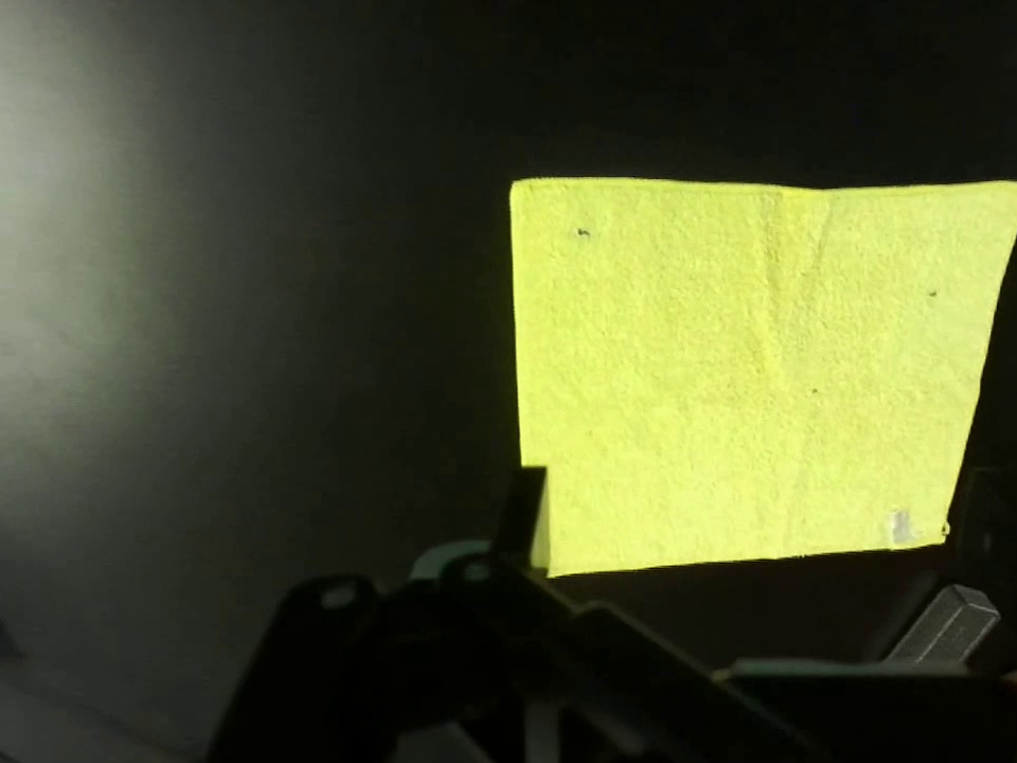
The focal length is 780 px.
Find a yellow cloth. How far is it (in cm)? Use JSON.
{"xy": [752, 319], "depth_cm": 55.8}
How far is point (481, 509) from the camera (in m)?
0.600
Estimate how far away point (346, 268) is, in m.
0.496
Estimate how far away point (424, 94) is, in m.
0.455
